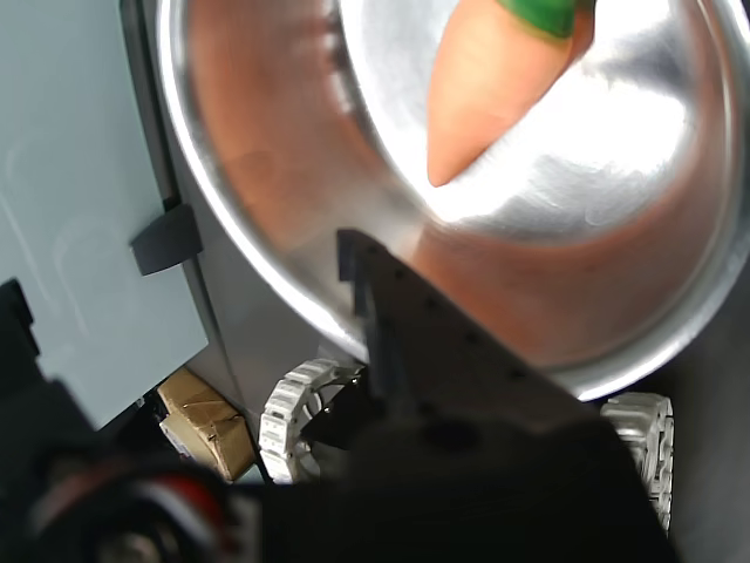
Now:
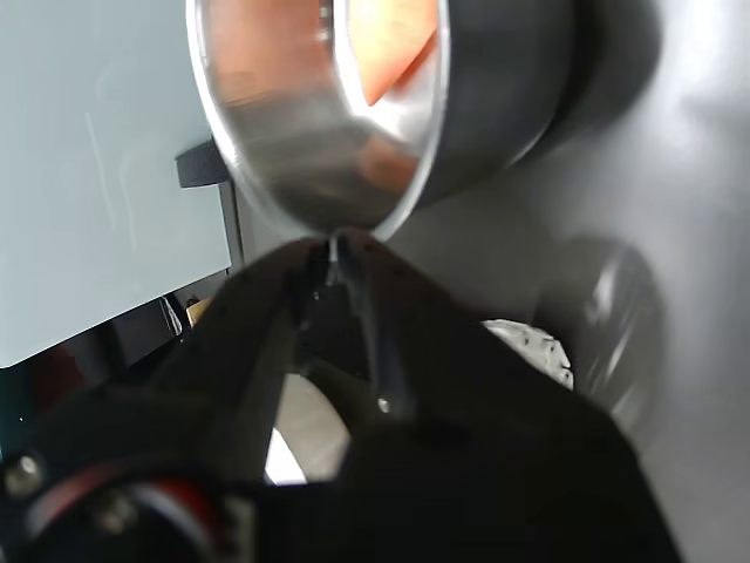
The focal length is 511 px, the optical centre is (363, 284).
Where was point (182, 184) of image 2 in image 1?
[143, 271]
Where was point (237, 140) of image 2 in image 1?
[280, 255]
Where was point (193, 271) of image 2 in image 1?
[171, 364]
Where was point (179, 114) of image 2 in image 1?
[125, 194]
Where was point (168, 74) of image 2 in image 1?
[104, 148]
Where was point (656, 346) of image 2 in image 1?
out of view
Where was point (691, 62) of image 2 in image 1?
out of view
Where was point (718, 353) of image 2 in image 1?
out of view
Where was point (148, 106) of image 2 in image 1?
[88, 191]
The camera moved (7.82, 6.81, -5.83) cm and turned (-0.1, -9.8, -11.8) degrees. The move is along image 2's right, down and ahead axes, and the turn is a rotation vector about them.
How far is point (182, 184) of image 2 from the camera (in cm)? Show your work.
Match in image 1: (143, 271)
Lens distortion: too large to triangulate
Depth ≈ 52.6 cm
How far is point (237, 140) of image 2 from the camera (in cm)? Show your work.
Match in image 1: (280, 255)
Lens distortion: too large to triangulate
Depth ≈ 27.9 cm
